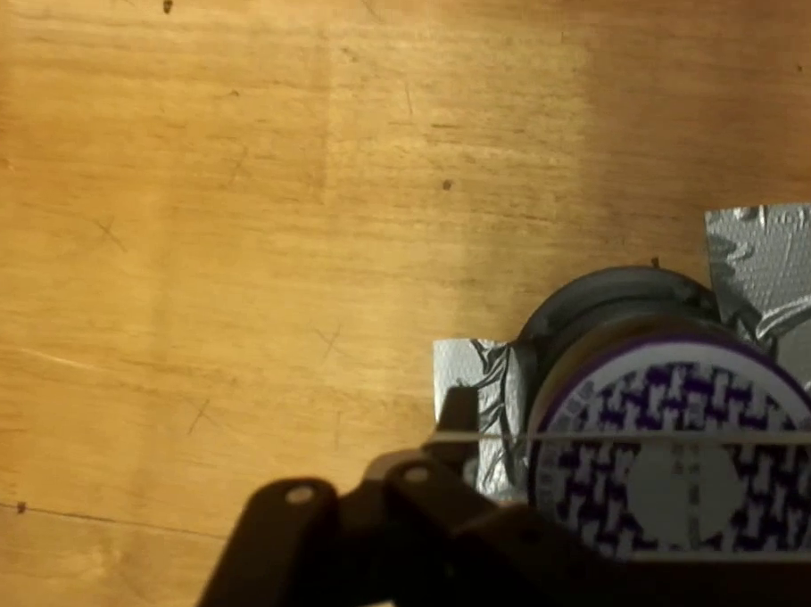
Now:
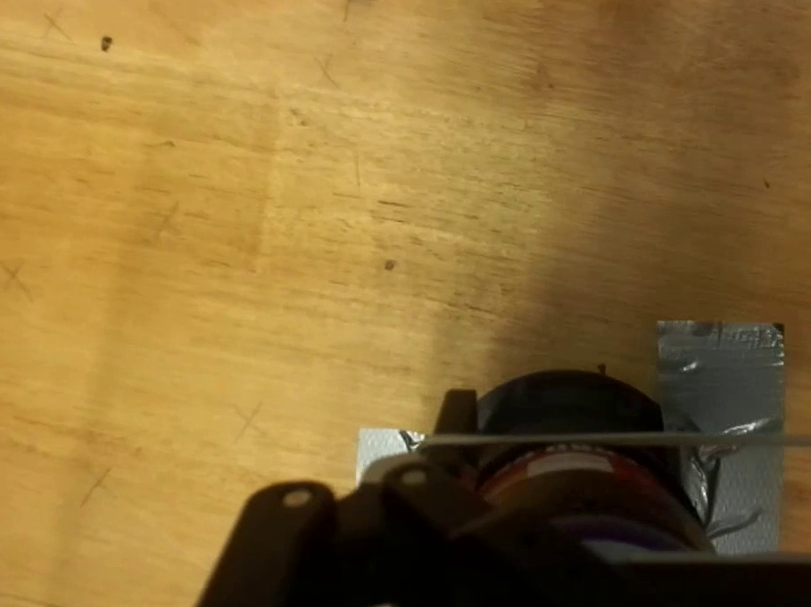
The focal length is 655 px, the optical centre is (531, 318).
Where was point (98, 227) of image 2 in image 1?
[177, 178]
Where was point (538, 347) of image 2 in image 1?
[593, 247]
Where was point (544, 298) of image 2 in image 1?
[595, 200]
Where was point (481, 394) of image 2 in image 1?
[541, 300]
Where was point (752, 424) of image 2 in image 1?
[805, 301]
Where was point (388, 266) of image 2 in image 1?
[446, 185]
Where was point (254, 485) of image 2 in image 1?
[342, 402]
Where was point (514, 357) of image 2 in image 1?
[571, 260]
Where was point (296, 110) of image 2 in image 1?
[346, 48]
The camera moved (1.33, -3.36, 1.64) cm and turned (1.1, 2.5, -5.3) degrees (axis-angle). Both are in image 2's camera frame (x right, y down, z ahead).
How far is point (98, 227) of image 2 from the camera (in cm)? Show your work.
In image 1: (177, 178)
Lens distortion: small
Corrected for the turn = (177, 178) rotated by (-1.1, -2.5, 5.3) degrees = (155, 154)
Shift in y = 154 - 227 = -73 px
Pixels from centre = 154 - 318 = -164 px
Depth = (focal length * move down - pixels from centre * move ahead) / shift = (655 * (-3.36) - (-164) * 1.64) / (-73) = (-2200.8 - (-268.96)) / (-73) = -1931.84 / (-73) = 26.5 cm
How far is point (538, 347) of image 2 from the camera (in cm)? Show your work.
In image 1: (593, 247)
Lens distortion: small
Corrected for the turn = (593, 247) rotated by (-1.1, -2.5, 5.3) degrees = (570, 265)
Shift in y = 265 - 347 = -82 px
Pixels from centre = 265 - 318 = -53 px
Depth = (focal length * move down - pixels from centre * move ahead) / shift = (655 * (-3.36) - (-53) * 1.64) / (-82) = (-2200.8 - (-86.92)) / (-82) = -2113.88 / (-82) = 25.8 cm
